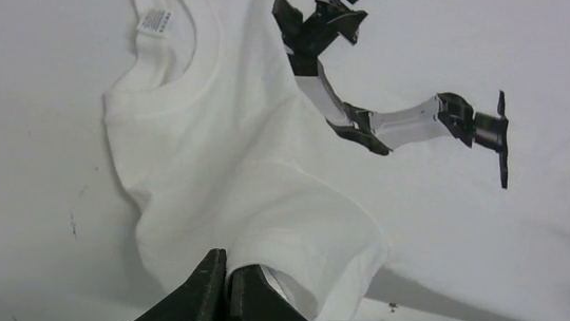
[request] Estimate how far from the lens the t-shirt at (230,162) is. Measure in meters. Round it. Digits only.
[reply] 0.36
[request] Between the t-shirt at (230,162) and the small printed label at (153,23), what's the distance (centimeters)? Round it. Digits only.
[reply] 15
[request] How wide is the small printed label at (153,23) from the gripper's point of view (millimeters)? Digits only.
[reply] 24
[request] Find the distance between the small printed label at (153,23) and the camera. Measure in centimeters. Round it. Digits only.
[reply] 37
